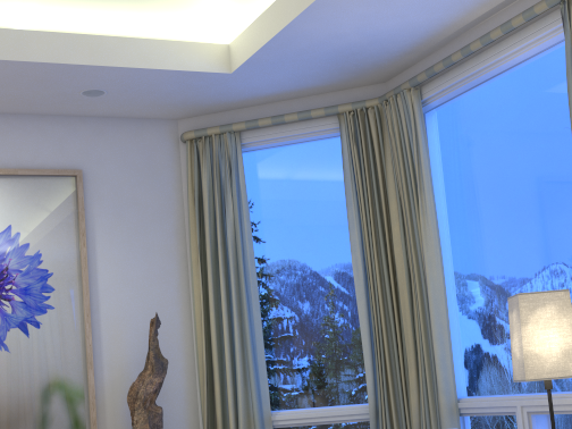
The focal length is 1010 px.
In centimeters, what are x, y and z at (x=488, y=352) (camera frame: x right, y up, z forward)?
(95, -65, 468)

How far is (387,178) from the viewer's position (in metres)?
5.21

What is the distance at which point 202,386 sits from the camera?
5440 mm

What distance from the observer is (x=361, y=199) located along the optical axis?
5286 mm

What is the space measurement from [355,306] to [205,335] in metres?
0.84

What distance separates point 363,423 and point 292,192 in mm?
1314

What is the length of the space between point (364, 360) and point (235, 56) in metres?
1.67

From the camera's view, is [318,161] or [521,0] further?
[318,161]

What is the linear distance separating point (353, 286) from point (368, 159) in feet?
2.23

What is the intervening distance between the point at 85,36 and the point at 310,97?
134cm

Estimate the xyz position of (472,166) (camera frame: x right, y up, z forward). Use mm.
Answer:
(889, 229, 4800)

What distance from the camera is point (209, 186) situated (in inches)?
219

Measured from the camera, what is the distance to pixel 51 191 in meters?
5.36

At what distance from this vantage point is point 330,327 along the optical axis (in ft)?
17.6

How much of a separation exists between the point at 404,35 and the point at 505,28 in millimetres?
533

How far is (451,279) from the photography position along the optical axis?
16.3ft

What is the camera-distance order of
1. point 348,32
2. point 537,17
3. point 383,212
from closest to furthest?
point 537,17 < point 348,32 < point 383,212

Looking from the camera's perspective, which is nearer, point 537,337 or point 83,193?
point 537,337

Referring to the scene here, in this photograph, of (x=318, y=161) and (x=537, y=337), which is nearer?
(x=537, y=337)

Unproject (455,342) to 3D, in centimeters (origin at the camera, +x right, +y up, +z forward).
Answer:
(83, -63, 493)

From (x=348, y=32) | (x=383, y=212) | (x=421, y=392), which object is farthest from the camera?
(x=383, y=212)

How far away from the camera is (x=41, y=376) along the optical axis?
5142 millimetres

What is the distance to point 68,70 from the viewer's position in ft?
15.6
